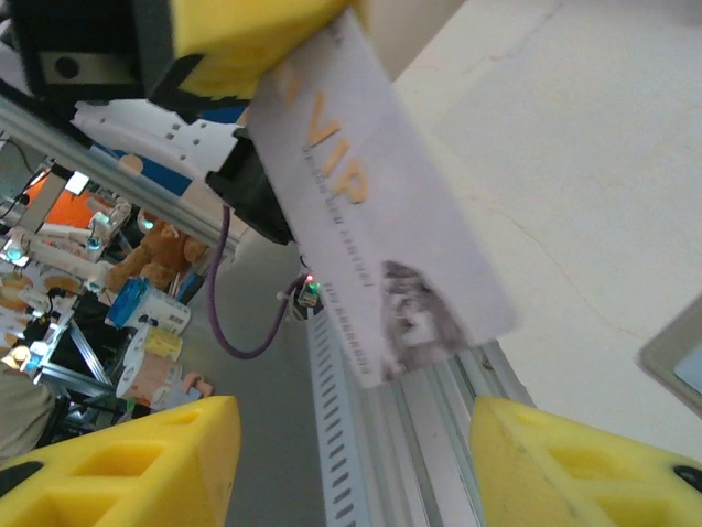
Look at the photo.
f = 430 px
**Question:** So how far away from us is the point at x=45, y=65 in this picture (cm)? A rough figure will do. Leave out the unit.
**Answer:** 12

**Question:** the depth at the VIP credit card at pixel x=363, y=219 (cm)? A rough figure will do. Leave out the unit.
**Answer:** 9

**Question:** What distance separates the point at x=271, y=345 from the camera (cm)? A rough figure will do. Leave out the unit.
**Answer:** 48

